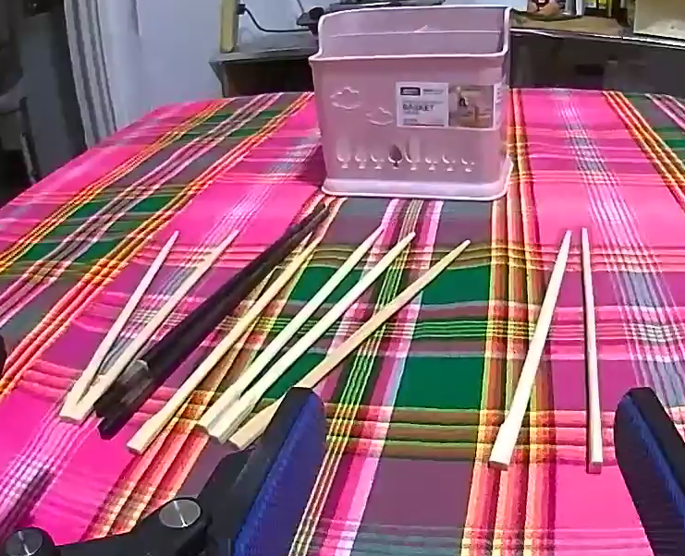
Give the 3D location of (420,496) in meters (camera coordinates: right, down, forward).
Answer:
(0.026, 0.080, 0.196)

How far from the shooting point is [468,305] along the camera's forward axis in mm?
294

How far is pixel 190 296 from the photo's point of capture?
343 mm

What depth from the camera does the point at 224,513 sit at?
80 millimetres

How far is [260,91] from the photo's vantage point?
1.654m

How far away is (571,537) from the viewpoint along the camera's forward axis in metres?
0.167

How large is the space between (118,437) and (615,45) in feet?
5.352

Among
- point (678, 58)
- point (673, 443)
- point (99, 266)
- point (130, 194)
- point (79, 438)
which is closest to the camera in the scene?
point (673, 443)

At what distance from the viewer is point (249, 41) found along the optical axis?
161.0 cm

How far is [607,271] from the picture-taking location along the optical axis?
30.1 cm

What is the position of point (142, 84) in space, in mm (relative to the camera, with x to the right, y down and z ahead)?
(-525, -474, 1326)

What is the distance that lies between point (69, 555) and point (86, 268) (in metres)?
0.351

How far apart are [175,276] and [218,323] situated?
0.233ft

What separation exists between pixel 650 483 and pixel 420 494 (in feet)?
0.411

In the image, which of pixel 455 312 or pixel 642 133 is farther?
pixel 642 133

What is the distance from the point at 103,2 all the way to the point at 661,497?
58.22 inches

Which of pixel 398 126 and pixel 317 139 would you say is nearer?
pixel 398 126

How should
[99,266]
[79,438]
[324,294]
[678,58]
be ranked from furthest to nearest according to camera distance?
[678,58]
[99,266]
[324,294]
[79,438]

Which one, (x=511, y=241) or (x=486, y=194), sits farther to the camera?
(x=486, y=194)

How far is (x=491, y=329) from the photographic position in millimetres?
274

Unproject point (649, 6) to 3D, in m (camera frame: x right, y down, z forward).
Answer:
(0.683, -0.639, 1.067)

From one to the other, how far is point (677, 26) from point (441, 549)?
1326 millimetres

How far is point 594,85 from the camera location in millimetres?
1473
